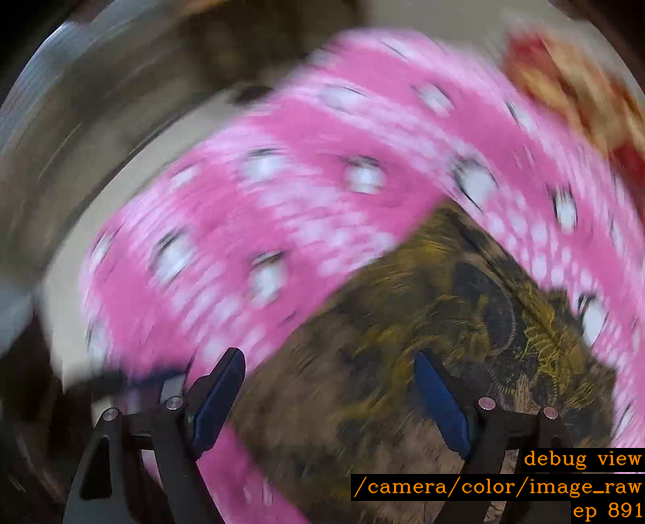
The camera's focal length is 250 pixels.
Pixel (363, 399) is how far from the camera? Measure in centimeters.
15.4 centimeters
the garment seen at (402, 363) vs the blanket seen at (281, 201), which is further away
the blanket
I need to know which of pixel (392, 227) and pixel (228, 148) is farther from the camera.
pixel (228, 148)
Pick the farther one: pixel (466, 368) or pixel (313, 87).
pixel (313, 87)
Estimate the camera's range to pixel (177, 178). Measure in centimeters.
24.6 centimeters
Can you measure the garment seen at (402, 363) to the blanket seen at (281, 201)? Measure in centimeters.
17.6 centimeters
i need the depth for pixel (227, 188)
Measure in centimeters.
23.6 centimeters
